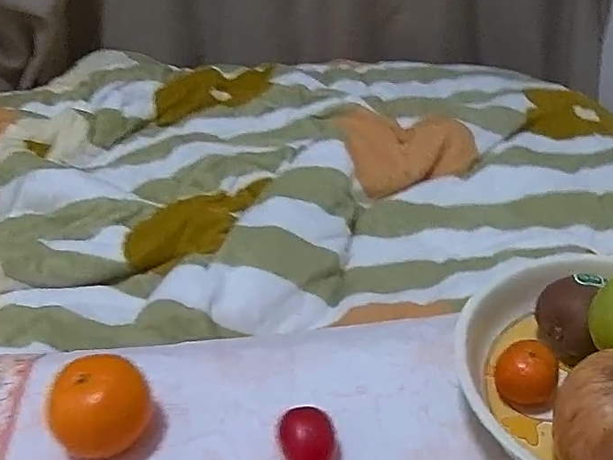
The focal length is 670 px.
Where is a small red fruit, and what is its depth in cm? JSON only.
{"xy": [307, 433], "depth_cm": 32.2}
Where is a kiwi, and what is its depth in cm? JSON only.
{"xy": [559, 313], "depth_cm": 37.6}
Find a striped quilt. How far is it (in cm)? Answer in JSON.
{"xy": [133, 199], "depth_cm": 82.9}
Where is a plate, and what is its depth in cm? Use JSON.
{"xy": [510, 296], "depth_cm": 40.6}
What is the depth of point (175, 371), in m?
0.38
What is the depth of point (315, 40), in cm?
136.1
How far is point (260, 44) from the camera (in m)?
1.36
